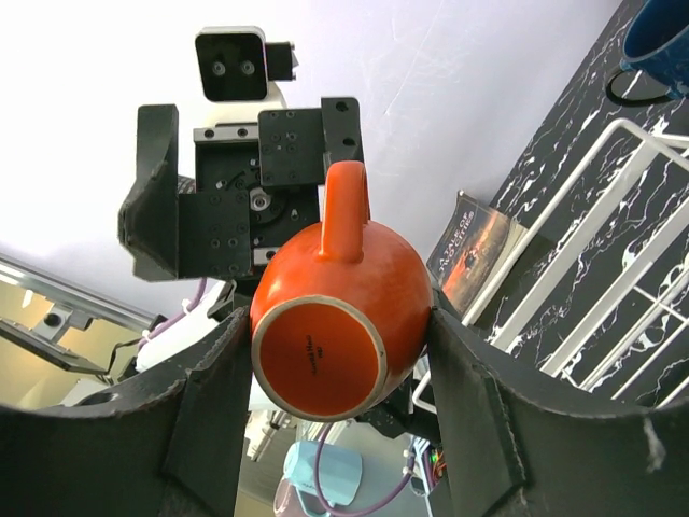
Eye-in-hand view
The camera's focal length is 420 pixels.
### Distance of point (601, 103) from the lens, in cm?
52.0

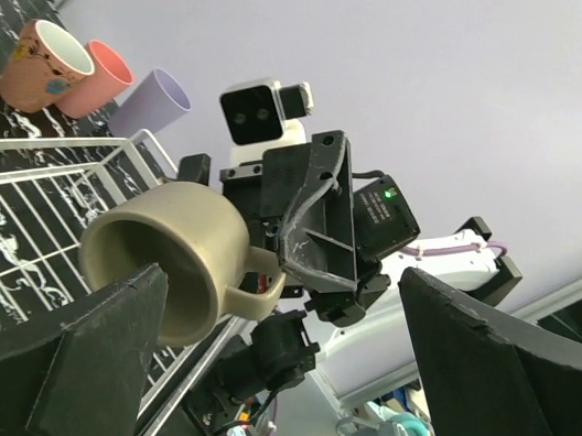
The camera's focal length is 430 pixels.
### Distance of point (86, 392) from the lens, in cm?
8.9

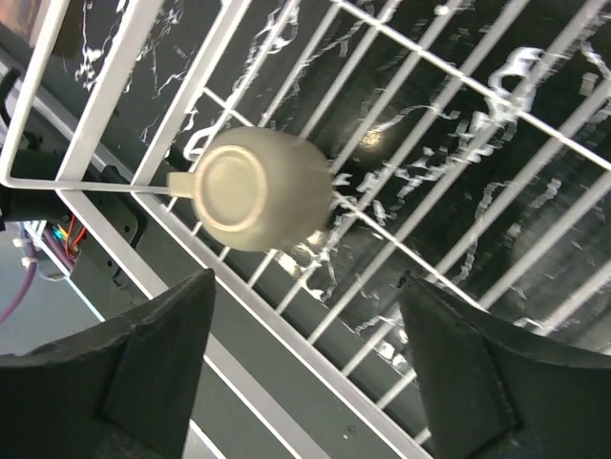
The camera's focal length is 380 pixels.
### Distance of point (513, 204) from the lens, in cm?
21.5

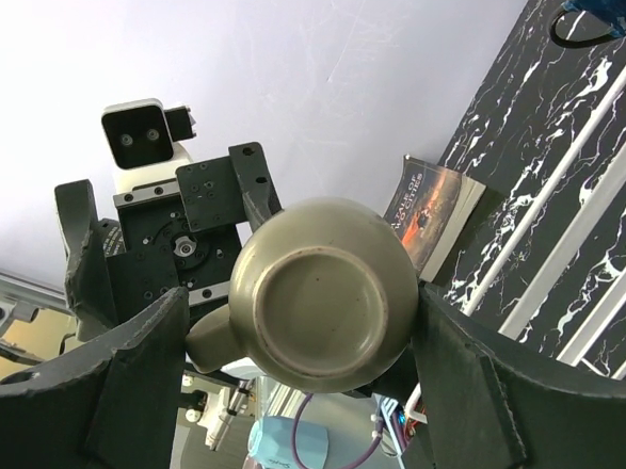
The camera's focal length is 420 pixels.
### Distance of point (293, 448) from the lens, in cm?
61.9

